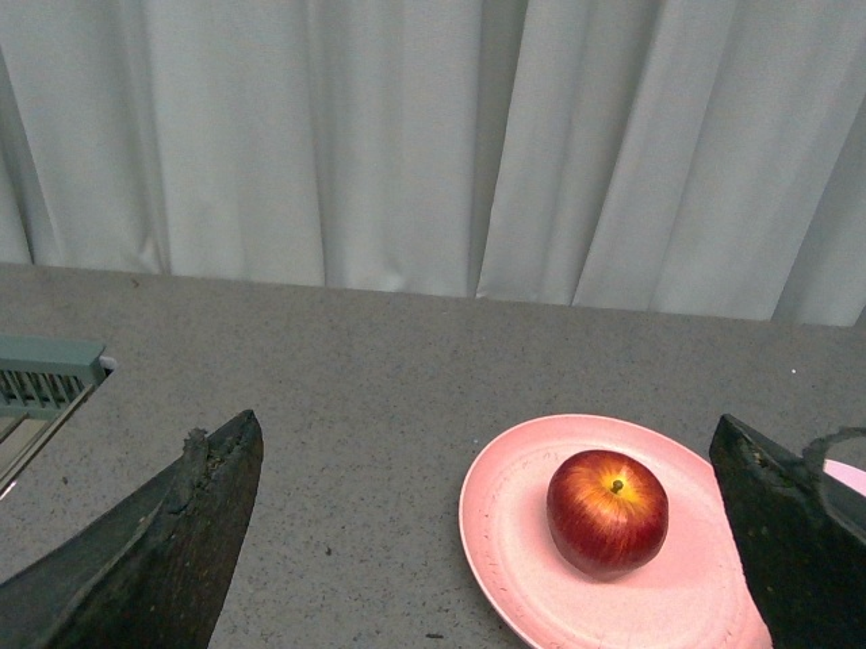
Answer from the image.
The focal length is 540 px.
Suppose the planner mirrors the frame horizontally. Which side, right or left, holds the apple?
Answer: Left.
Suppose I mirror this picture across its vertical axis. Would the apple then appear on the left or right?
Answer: Left.
